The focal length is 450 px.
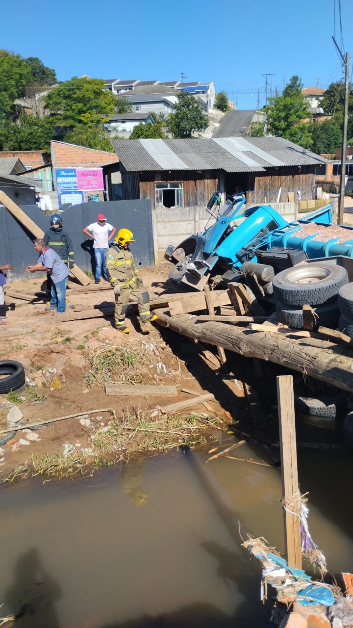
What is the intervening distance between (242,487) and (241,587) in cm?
139

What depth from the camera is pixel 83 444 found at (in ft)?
19.9

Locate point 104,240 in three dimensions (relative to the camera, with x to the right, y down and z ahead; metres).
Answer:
(-1.84, -1.88, 11.60)

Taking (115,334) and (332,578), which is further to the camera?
(115,334)

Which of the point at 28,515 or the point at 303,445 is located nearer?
the point at 28,515

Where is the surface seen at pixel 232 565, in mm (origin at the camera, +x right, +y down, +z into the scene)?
(538, 2429, 4371)

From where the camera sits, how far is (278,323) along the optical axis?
6379 mm

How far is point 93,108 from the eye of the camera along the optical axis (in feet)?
164

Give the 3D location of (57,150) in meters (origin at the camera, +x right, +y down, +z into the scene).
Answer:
(-8.34, -11.47, 31.70)

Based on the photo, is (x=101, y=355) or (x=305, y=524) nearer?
(x=305, y=524)

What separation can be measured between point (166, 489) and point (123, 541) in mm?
901

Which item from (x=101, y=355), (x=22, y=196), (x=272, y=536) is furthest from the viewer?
(x=22, y=196)

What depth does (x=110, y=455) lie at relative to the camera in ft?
19.5

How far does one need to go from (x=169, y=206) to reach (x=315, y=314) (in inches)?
655

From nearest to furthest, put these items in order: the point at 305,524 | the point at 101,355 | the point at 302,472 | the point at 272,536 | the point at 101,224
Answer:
the point at 305,524 → the point at 272,536 → the point at 302,472 → the point at 101,355 → the point at 101,224

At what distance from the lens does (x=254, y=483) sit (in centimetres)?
551

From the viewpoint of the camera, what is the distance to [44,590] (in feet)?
13.5

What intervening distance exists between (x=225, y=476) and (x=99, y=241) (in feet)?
24.6

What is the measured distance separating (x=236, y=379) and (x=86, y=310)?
10.6ft

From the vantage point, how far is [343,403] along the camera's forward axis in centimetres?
625

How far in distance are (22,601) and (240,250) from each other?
6.67 meters

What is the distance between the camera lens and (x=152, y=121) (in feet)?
181

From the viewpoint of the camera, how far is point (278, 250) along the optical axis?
8141 mm
